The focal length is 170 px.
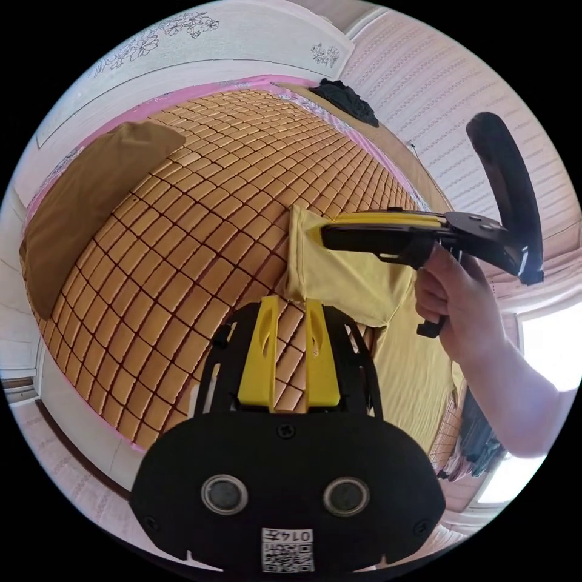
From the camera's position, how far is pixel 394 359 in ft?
0.811

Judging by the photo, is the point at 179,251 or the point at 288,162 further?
the point at 288,162

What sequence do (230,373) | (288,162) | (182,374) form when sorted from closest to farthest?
(230,373), (182,374), (288,162)

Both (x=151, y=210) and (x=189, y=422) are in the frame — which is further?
(x=151, y=210)

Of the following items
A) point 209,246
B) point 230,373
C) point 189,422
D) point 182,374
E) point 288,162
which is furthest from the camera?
point 288,162

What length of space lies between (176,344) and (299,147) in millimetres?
400

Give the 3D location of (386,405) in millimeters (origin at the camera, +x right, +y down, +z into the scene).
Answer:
(153, 177, 223)

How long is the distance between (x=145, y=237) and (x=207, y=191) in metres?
0.096

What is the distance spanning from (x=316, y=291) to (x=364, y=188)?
29.5 centimetres

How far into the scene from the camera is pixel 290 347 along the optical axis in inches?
7.23

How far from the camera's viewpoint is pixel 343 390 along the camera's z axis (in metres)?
0.062

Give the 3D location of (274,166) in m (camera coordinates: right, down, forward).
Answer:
(-0.031, -0.216, 0.232)

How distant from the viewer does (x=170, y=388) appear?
12.6 cm

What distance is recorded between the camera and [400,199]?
1.330 feet

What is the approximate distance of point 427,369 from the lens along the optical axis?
0.968 ft

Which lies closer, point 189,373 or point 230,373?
point 230,373

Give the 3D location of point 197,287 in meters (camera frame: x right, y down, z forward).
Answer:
(-0.097, -0.011, 0.157)

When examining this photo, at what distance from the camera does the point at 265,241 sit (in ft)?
0.645

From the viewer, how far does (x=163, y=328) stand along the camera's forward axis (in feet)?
0.446

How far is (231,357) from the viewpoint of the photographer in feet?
0.242

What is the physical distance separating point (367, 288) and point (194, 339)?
241 mm

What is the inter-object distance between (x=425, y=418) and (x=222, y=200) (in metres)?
0.596

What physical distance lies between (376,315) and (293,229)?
0.179 metres
